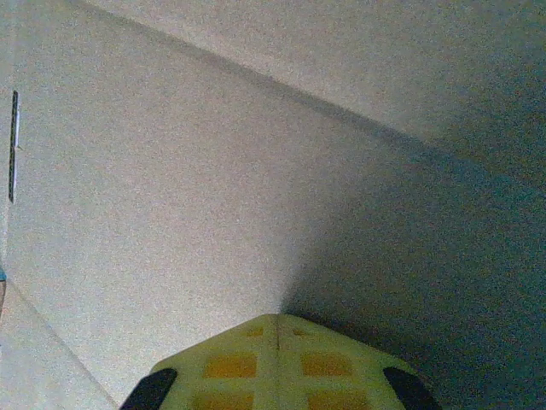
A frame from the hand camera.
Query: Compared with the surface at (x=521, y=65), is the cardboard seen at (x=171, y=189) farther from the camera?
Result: yes
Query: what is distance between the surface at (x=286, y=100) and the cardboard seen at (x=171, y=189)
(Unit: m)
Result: 0.051 m or so.
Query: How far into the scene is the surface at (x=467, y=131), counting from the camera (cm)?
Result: It's about 6.6 cm away.
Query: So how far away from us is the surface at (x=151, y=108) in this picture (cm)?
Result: I'd estimate 11.1 cm.
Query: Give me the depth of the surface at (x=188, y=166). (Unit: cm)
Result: Around 10.7 cm.
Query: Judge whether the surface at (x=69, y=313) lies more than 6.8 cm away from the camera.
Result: yes
